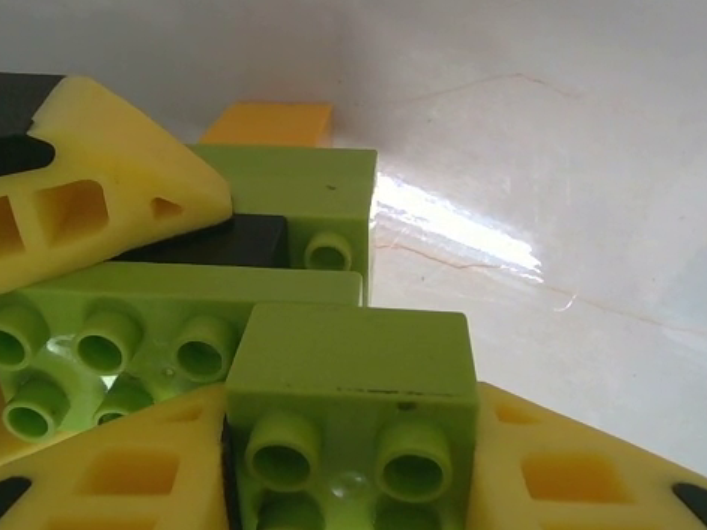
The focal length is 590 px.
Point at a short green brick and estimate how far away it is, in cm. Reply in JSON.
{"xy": [351, 401], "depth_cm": 7.1}
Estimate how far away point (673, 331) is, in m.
0.203
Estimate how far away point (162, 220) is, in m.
0.104
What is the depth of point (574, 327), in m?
0.207
